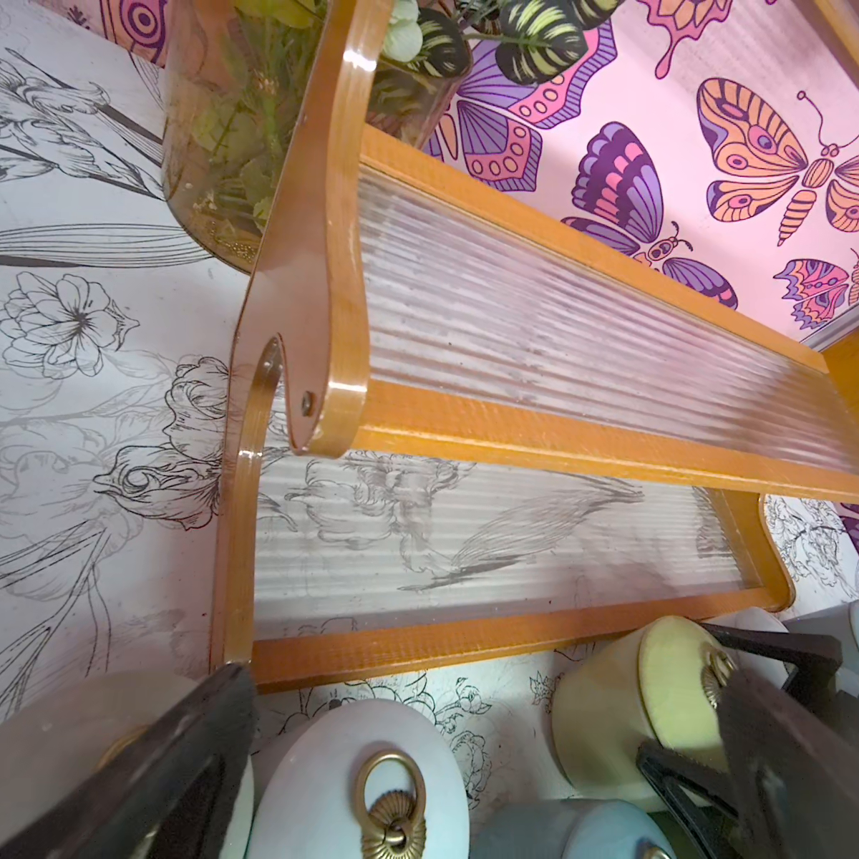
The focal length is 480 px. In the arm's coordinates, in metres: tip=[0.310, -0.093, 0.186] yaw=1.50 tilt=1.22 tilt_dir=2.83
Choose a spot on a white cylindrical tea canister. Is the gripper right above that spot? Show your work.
White cylindrical tea canister: pixel (361, 773)
Going straight down, the gripper lands at: (336, 750)
Offset right in the picture ~ 0.007 m
Offset up in the picture ~ -0.005 m
Picture right, in the arm's axes = (cos(yaw), sin(yaw)) = (cos(1.50), sin(1.50)) = (0.071, 0.997)
Picture up, in the arm's axes = (-sin(yaw), cos(yaw)) = (-0.997, 0.071)
Move = offset right * picture right + offset up * picture up = 0.007 * (0.071, 0.997) + (-0.005) * (-0.997, 0.071) = (0.005, 0.007) m
Goal = tip + move = (0.310, -0.093) + (0.005, 0.007) = (0.315, -0.086) m
Distance to move = sqrt(0.005**2 + 0.007**2) = 0.009 m
Lined up (within 0.02 m)? 0.009 < 0.02, so yes
